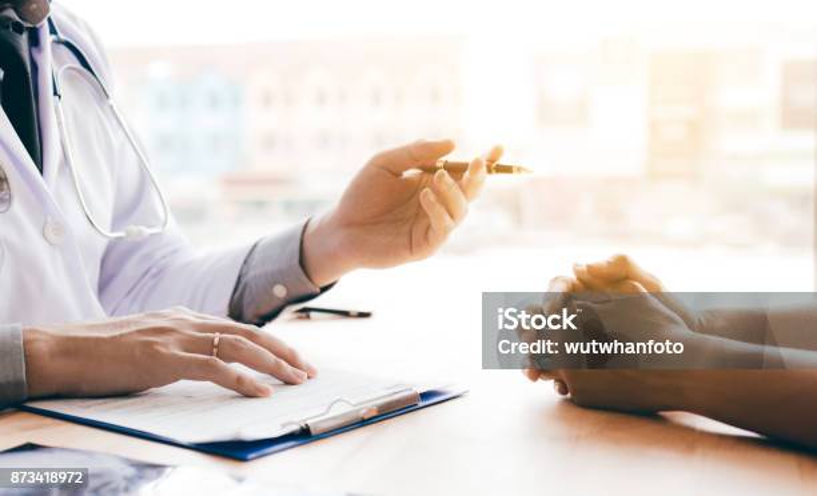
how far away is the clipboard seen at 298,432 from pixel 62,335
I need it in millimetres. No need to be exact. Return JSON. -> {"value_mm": 187}
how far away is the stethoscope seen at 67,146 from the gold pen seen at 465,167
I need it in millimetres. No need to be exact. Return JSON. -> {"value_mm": 305}
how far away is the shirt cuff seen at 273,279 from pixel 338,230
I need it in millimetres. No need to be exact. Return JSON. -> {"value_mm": 68}
